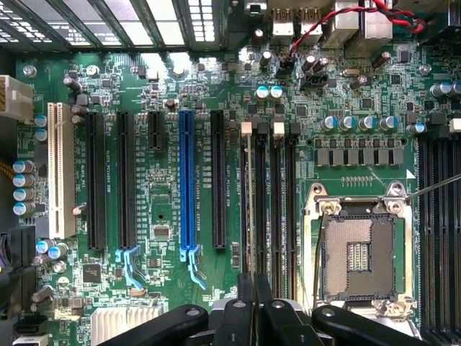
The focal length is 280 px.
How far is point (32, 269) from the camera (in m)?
0.183
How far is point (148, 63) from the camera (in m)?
0.193
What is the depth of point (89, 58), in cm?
19.1
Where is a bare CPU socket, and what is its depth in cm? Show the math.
Pixel: (358, 249)
Opposite edges: (358, 216), (358, 298)
Span in the image = 298 − 216 = 82 px
Real span ≈ 5.7 cm
Distance from the camera = focal length × real span / span in the image = 280 × 5.7 / 82 = 19.5 cm
